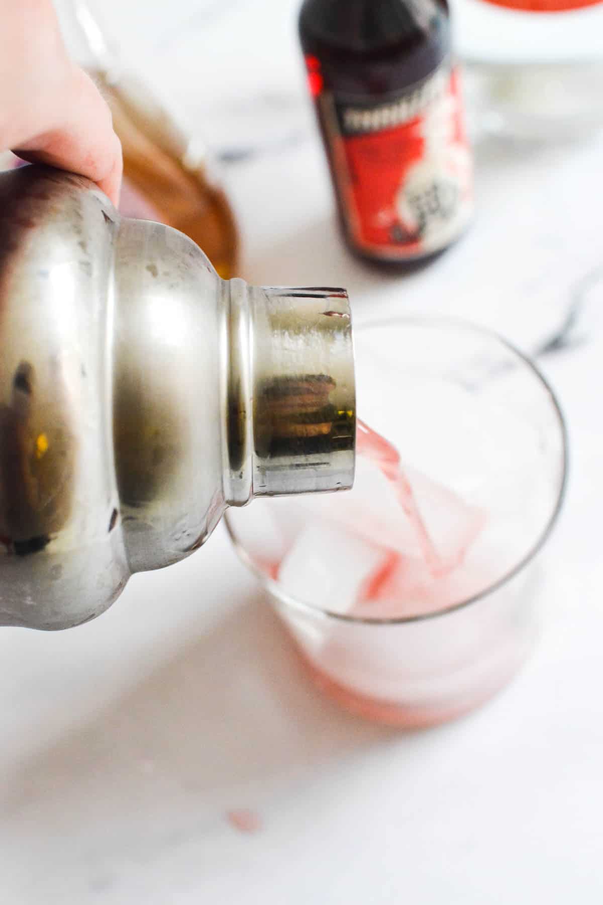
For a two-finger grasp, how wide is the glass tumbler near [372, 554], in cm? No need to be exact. Maybe 8 cm.
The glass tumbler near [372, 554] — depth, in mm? Roughly 391 mm from the viewpoint.
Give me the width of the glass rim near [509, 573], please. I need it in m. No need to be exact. Around 0.08 m across.
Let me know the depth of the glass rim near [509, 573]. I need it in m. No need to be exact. 0.36 m, roughly.
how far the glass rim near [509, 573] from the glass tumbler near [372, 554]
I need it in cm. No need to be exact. Just about 4 cm.
